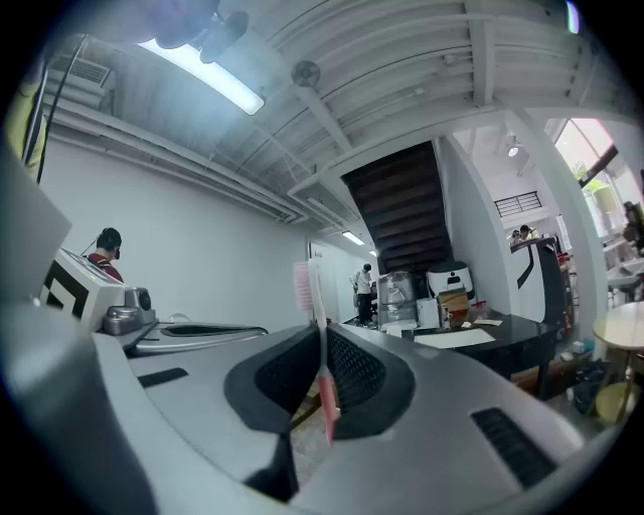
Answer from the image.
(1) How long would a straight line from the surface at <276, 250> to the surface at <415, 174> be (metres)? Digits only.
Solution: 2.50
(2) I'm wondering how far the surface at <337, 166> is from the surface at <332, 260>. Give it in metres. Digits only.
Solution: 2.39
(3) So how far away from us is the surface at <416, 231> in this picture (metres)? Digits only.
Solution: 2.51
